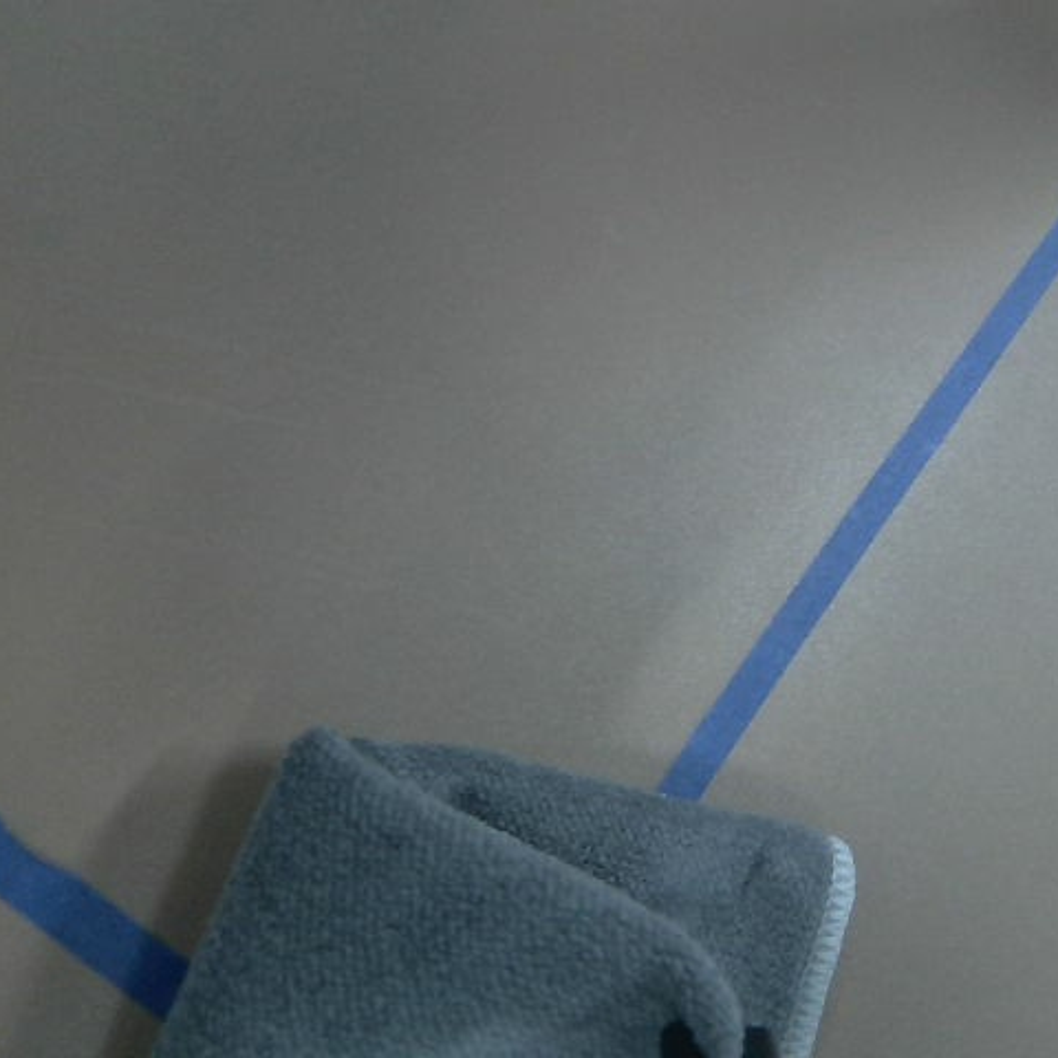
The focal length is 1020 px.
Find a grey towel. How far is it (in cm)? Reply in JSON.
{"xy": [433, 902], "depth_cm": 17.9}
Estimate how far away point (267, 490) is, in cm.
21.1
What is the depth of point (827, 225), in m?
0.28
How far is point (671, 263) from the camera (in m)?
0.26
